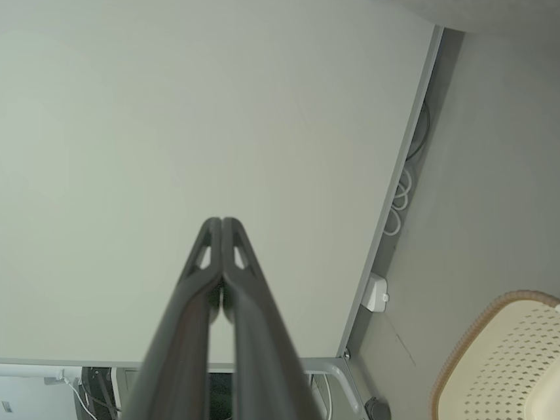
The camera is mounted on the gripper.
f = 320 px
The range from the camera to the surface at (502, 329) is 43.2 cm.
Of the surface at (2, 341) and the basket located at (502, 364), the one sitting further away is the surface at (2, 341).
From where the picture was taken, the surface at (329, 265) is about 82.9 cm away.
From the camera's viewpoint, the closer of the surface at (471, 287) and the surface at (5, 367) is the surface at (471, 287).
